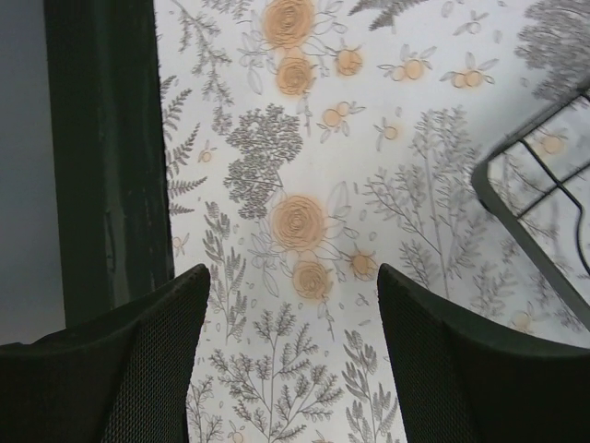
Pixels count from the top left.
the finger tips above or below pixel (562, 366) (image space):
above
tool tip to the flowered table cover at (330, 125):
13.9 cm
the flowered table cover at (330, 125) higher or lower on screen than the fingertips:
higher
